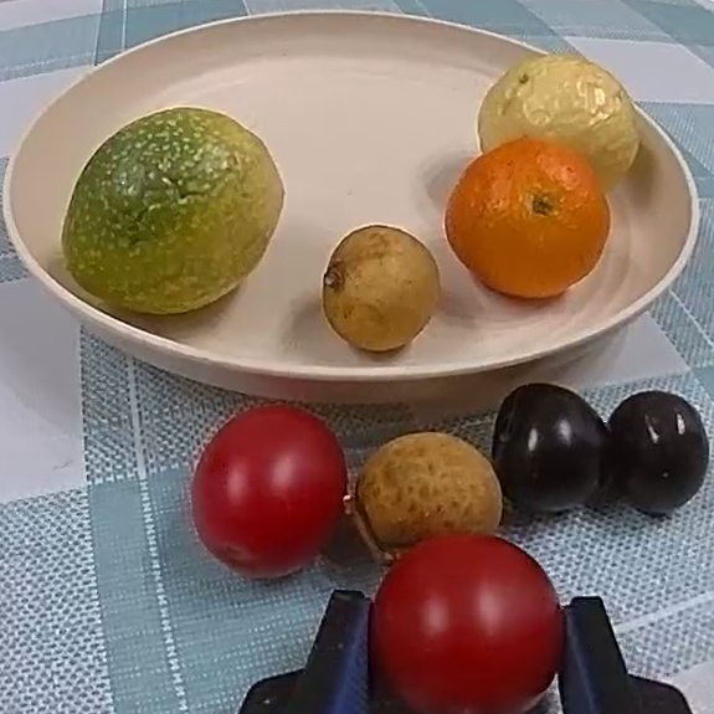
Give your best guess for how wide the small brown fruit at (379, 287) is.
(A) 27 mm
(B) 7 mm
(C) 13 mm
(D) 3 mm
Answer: A
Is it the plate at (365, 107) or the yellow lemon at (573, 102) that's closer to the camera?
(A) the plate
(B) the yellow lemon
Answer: B
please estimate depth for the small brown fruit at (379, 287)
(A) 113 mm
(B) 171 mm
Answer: B
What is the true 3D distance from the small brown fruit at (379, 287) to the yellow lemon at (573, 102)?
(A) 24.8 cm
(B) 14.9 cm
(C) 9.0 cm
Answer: C
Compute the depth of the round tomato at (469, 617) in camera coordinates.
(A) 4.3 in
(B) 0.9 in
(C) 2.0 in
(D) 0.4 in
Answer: A
